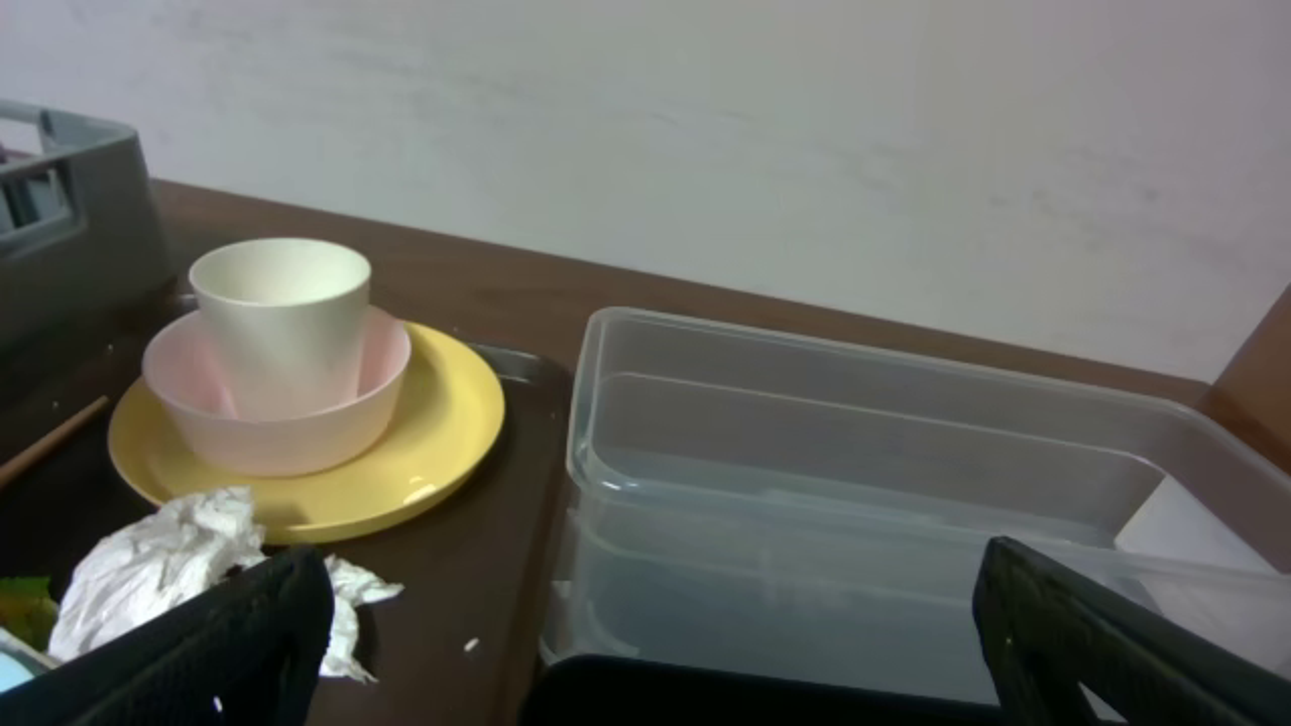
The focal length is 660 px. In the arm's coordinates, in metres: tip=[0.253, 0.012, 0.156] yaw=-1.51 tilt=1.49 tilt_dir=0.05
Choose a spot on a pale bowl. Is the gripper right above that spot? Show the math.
Pale bowl: pixel (279, 444)
Where the gripper would land: below the image
Offset right in the image ≈ -0.148 m
Offset up in the image ≈ 0.170 m
Image right, in the arm's axes = (cos(yaw), sin(yaw)) = (cos(-1.51), sin(-1.51)) = (0.061, -0.998)
Image up, in the arm's axes = (-sin(yaw), cos(yaw)) = (0.998, 0.061)
Move = offset right * image right + offset up * image up = -0.148 * (0.061, -0.998) + 0.170 * (0.998, 0.061) = (0.161, 0.158) m
New position = tip + move = (0.253, 0.012) + (0.161, 0.158) = (0.414, 0.170) m
Distance to move = sqrt(0.161^2 + 0.158^2) = 0.226 m
Lined up (within 0.02 m)? 0.226 >= 0.02, so no
